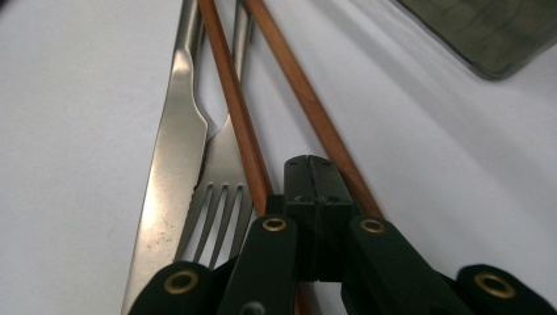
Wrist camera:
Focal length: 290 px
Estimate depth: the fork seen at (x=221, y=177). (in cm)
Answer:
11.2cm.
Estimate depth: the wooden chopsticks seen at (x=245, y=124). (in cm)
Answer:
11.2cm.
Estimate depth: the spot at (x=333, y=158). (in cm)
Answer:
9.4cm.
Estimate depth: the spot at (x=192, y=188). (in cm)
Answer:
11.1cm.
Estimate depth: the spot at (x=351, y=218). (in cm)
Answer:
7.3cm.
